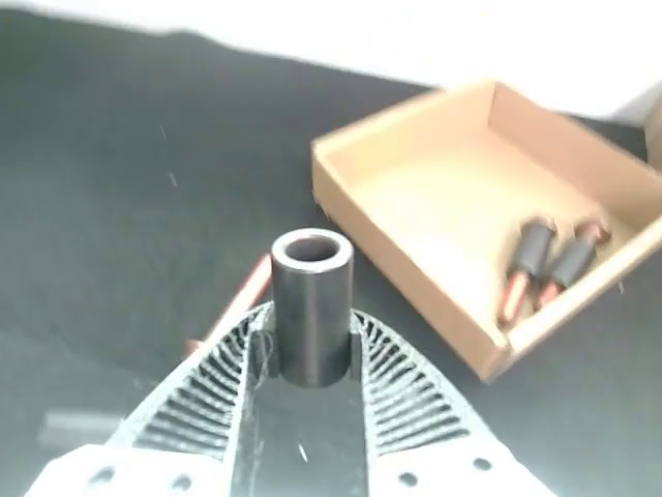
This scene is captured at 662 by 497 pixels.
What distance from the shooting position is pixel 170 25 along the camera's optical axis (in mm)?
450

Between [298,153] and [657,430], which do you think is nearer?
[657,430]

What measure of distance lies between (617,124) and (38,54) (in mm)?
527

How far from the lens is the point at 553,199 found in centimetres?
32.5

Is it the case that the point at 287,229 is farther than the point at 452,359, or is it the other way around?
the point at 287,229

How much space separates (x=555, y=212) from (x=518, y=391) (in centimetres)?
13.6

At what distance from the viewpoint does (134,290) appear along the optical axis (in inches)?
11.24

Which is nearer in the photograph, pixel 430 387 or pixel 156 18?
pixel 430 387

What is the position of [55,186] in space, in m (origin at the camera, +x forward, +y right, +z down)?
(0.346, -0.198, -0.040)

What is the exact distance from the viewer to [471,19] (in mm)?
354

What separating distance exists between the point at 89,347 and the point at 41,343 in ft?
0.09

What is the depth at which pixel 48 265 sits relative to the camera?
30.0cm

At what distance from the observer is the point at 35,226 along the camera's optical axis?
32.2cm

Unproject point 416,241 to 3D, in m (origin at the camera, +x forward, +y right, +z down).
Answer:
(0.303, 0.058, 0.000)

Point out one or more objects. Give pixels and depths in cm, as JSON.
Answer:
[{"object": "cardboard box", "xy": [398, 250], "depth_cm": 25.5}]

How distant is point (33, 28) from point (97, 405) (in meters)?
0.44

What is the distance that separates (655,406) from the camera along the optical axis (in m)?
0.23

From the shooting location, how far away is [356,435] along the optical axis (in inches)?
8.96
